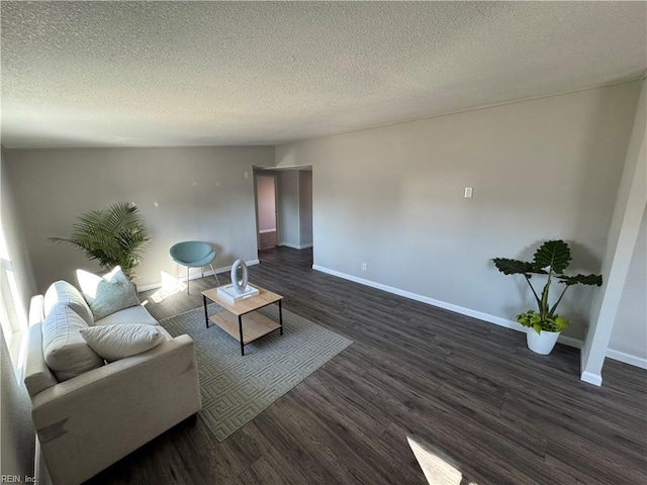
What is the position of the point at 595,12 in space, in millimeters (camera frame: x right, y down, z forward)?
(1218, -1028, 1165)

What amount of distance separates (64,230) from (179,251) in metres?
1.42

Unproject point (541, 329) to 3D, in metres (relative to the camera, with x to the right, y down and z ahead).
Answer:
(2.12, 0.85, 2.54)

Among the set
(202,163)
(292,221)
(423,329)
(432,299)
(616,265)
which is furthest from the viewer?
(292,221)

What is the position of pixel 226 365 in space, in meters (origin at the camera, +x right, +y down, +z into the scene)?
(-0.91, 1.16, 2.46)

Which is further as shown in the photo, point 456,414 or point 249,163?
point 249,163

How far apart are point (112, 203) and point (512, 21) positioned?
479cm

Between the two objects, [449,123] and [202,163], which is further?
[202,163]

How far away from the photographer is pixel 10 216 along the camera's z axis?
8.57ft

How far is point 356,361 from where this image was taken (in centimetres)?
252

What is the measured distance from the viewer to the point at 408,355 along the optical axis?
8.57 ft

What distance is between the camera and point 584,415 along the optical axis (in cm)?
193

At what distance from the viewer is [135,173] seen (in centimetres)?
397

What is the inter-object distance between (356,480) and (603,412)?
196cm

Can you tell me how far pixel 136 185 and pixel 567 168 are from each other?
17.8ft

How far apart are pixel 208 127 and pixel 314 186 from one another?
2.24 metres

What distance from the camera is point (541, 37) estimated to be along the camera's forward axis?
1354mm

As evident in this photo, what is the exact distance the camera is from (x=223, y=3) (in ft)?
3.08

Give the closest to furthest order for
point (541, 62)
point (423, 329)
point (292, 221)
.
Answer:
1. point (541, 62)
2. point (423, 329)
3. point (292, 221)

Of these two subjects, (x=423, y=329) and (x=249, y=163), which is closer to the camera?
(x=423, y=329)

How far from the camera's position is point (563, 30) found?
4.26ft

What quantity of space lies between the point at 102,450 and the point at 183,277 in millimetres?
3437

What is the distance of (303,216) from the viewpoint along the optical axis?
675 centimetres
